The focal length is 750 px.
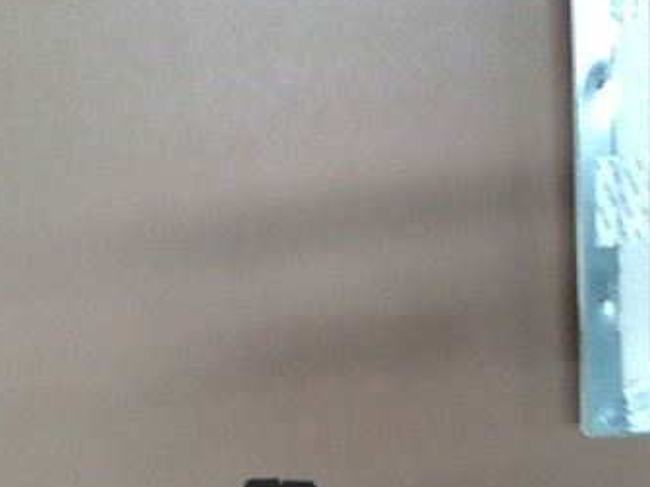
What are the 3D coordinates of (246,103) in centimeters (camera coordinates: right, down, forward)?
(-4.5, -8.1, 43.5)

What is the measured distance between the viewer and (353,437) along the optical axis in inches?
18.64

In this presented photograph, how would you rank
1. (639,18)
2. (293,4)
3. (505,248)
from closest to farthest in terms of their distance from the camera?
(639,18) → (293,4) → (505,248)

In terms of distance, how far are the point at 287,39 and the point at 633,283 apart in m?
0.242

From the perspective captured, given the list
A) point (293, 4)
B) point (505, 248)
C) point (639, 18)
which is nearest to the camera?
point (639, 18)

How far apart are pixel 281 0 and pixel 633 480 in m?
0.375

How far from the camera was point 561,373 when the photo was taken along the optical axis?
1.534 feet

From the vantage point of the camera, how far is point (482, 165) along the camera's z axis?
17.44 inches

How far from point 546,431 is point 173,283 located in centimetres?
25.4

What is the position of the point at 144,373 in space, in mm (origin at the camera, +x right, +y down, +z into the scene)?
(-112, 81, 464)

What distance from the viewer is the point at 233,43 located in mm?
428

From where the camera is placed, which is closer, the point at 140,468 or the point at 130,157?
the point at 130,157

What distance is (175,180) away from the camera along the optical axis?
0.442 meters

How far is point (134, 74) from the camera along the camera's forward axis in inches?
16.97

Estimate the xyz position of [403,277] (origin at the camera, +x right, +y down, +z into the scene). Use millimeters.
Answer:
(48, 21, 455)

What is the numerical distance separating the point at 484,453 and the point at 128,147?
292 millimetres

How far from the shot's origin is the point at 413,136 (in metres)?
0.439

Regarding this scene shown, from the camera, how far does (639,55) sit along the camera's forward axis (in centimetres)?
39.8

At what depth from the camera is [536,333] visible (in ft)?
1.518

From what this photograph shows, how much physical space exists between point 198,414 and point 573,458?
0.798 feet

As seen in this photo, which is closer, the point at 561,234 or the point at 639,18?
the point at 639,18

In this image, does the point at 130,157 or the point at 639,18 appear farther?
the point at 130,157

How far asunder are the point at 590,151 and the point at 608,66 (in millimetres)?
46
